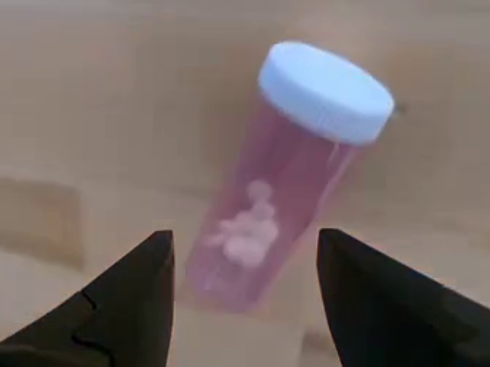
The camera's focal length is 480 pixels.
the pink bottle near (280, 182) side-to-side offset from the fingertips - 0.007 m right.
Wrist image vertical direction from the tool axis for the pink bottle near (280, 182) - Up.
